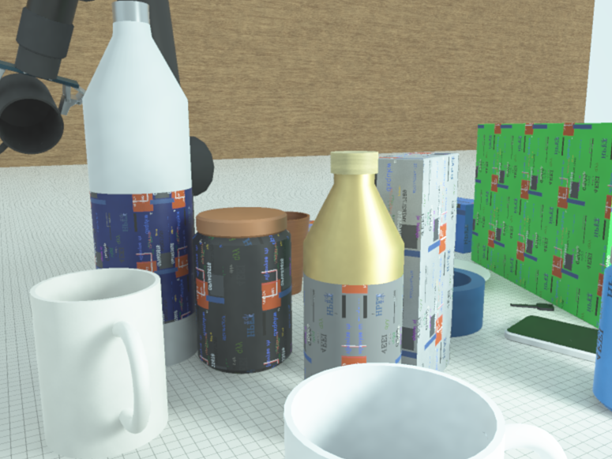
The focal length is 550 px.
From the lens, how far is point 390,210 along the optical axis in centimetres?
39.5

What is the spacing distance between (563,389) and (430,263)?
15.5cm

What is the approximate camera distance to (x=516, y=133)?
2.351 ft

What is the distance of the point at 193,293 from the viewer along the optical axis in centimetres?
50.7

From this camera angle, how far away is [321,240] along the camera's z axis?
0.337 metres

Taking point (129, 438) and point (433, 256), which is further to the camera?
point (433, 256)

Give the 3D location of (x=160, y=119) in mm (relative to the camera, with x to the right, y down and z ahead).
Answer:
(-119, -90, 451)

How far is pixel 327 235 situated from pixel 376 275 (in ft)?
0.125

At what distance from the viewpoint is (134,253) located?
46.0cm

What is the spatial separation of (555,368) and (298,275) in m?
0.316

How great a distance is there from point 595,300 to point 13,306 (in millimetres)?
656

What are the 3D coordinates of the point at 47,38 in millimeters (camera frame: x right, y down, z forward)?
(-358, -265, 761)

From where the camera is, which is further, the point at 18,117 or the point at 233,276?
the point at 18,117

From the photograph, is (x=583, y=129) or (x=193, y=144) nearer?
(x=583, y=129)

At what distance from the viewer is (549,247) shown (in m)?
0.653

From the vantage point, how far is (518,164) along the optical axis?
715 mm

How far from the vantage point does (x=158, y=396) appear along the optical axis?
376mm
